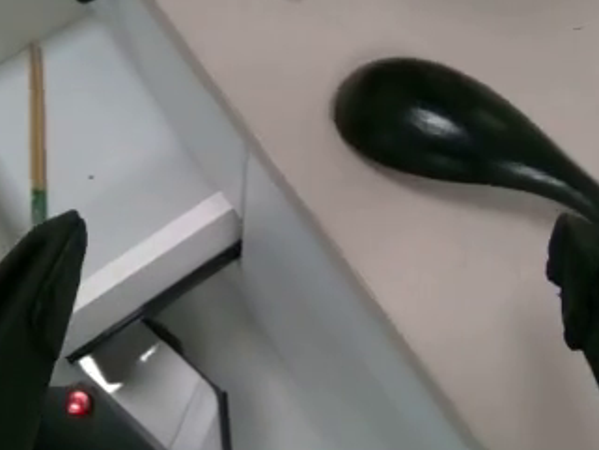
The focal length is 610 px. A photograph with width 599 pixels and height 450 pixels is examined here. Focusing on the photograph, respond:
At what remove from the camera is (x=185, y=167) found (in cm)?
63.2

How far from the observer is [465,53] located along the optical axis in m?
0.224

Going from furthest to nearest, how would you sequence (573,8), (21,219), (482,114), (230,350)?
1. (230,350)
2. (21,219)
3. (573,8)
4. (482,114)

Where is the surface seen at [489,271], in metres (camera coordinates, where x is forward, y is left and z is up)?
(0.205, -0.063, -0.016)

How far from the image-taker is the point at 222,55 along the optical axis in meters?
0.213

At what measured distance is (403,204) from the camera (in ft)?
0.679

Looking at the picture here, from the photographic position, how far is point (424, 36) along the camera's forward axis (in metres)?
0.224

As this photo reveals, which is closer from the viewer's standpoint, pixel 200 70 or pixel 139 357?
pixel 200 70

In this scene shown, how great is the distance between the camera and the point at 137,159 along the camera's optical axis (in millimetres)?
630

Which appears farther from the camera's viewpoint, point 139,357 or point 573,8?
point 139,357

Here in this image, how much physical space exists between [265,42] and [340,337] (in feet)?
0.707

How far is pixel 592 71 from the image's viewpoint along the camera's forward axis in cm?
22.9

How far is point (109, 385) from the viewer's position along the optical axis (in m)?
0.714

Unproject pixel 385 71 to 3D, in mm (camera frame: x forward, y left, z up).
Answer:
(198, -27, 49)

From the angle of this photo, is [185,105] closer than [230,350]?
Yes

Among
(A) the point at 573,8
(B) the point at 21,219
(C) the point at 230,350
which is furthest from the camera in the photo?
(C) the point at 230,350

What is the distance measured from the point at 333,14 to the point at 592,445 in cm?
17.1

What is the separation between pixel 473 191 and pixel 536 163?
28 mm

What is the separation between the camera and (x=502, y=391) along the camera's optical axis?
196 mm

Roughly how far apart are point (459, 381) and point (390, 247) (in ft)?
0.160

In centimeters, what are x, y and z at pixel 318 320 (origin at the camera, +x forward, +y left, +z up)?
(40.8, -1.2, -6.5)

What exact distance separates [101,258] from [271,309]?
7.11 inches

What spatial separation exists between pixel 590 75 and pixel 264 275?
0.325m
